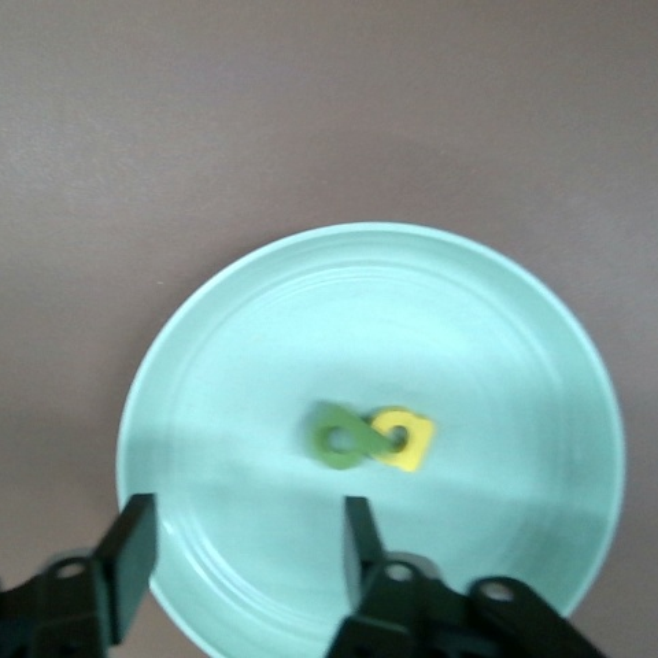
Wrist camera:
Is the dark green letter at (336, 436) positioned less than 9cm from the arm's fingertips? Return a boolean.
true
For the fingertips to meet the yellow round-bowled letter at (410, 442), what sideways, vertical and forward/back shift is required?
6.2cm right, 0.7cm up, 5.6cm forward
